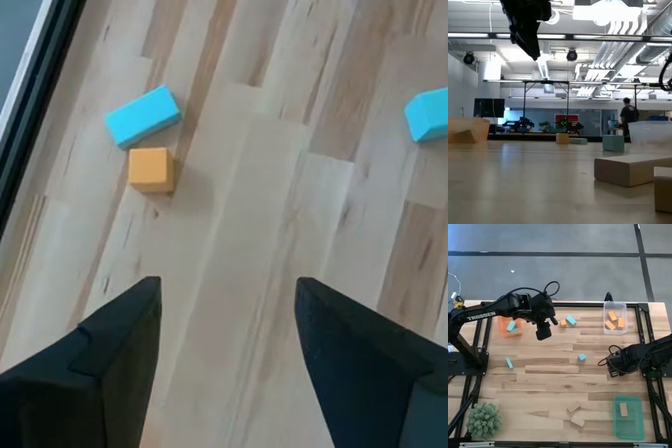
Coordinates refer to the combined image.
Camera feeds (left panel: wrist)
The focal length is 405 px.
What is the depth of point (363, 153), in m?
0.33
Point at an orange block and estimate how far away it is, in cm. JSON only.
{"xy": [151, 168], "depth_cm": 31.9}
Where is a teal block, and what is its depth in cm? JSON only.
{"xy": [142, 117], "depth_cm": 34.2}
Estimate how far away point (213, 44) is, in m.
0.36
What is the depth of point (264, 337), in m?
0.32
